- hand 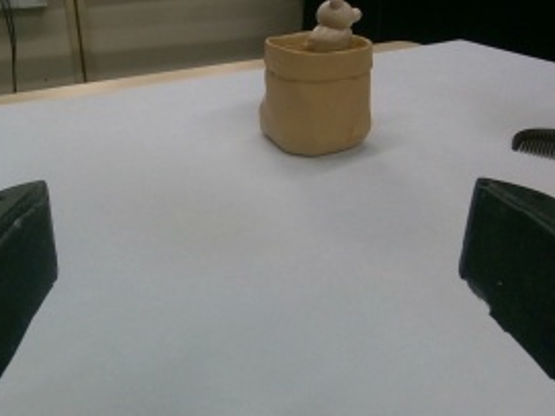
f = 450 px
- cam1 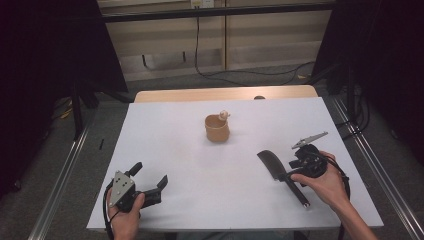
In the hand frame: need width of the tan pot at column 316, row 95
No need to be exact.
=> About 7 cm across.
